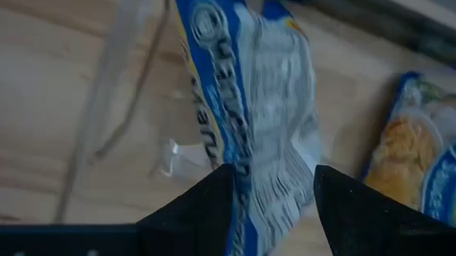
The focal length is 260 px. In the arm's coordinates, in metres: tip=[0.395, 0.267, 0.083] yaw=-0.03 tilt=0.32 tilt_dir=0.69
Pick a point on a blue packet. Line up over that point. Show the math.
Blue packet: pixel (251, 122)
Where the gripper would land: (268, 168)
Error right in the image ~ -0.009 m
Error up in the image ~ 0.023 m
Image right, in the arm's axes = (cos(yaw), sin(yaw)) = (cos(-0.03), sin(-0.03)) = (1.000, -0.030)
Image up, in the arm's axes = (-sin(yaw), cos(yaw)) = (0.030, 1.000)
Move = error right * image right + error up * image up = -0.009 * (1.000, -0.030) + 0.023 * (0.030, 1.000) = (-0.008, 0.023) m
Goal = tip + move = (0.395, 0.267) + (-0.008, 0.023) = (0.387, 0.290) m
Distance to move = sqrt((-0.008)**2 + 0.023**2) = 0.024 m
Lined up before the move (within 0.02 m)? 0.024 >= 0.02, so no
